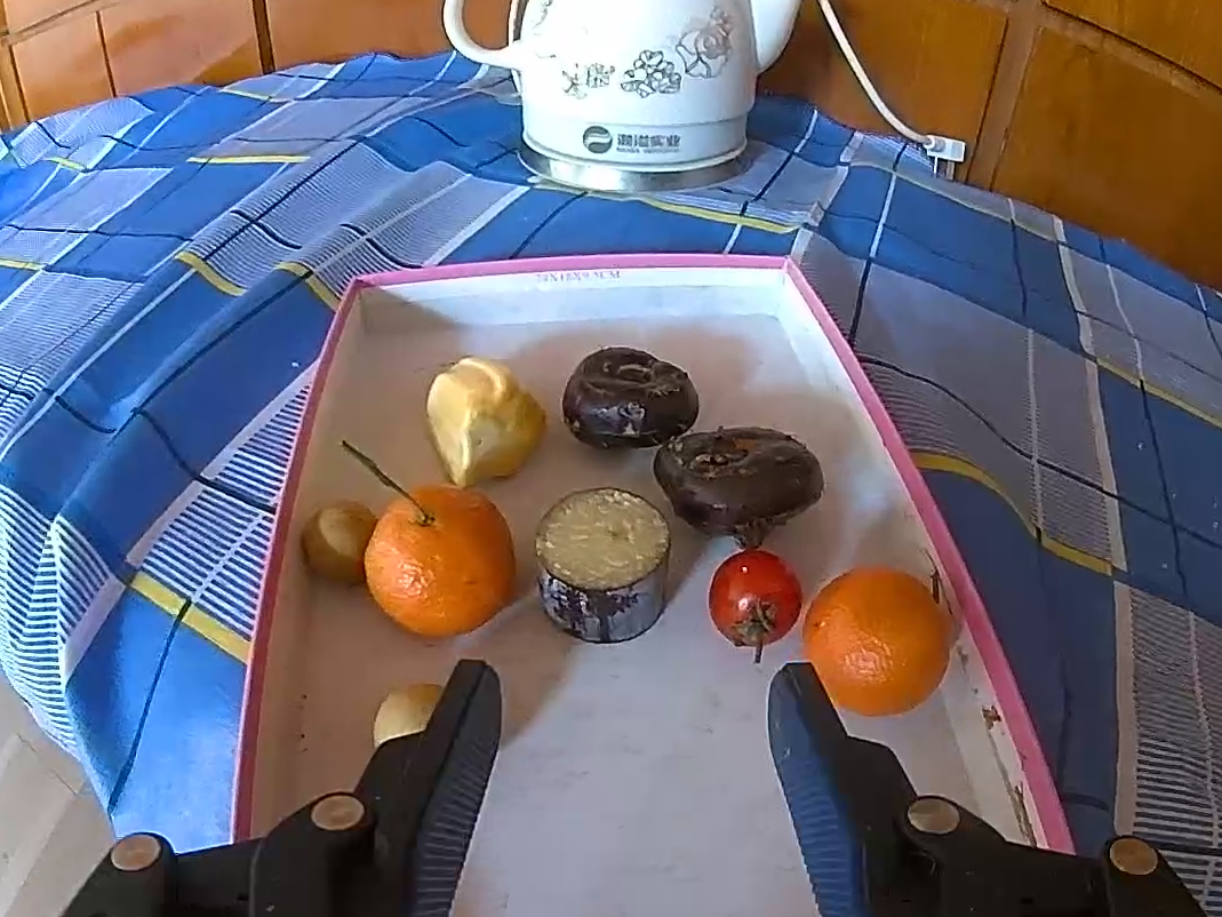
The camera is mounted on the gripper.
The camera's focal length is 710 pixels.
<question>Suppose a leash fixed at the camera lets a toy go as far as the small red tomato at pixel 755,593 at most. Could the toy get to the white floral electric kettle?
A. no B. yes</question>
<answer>A. no</answer>
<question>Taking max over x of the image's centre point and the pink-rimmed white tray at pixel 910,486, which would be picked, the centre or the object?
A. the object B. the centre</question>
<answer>A. the object</answer>
